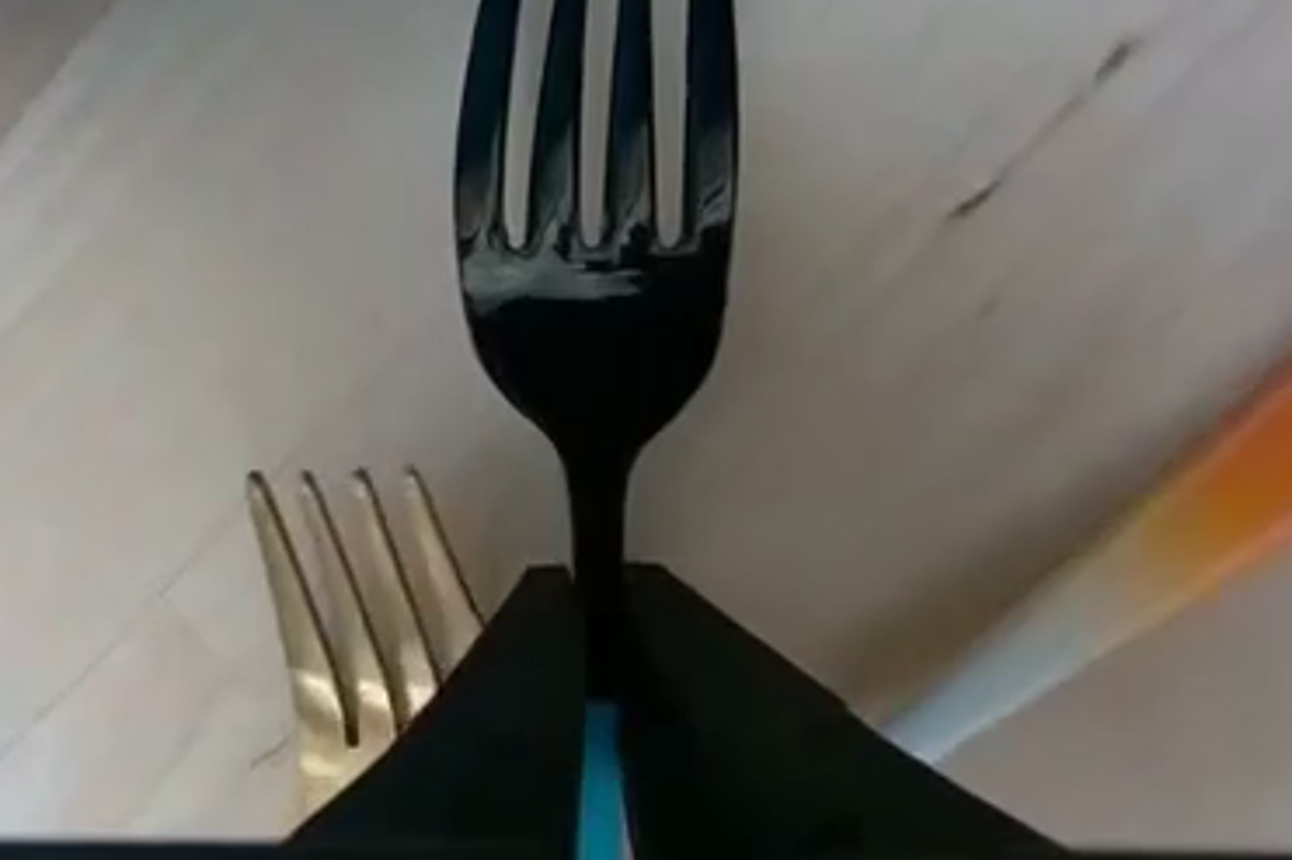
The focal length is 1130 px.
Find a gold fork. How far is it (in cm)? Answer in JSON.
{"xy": [377, 624], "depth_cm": 11.7}
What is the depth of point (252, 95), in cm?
11.3
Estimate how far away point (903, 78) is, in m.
0.101
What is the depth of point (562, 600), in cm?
9.5
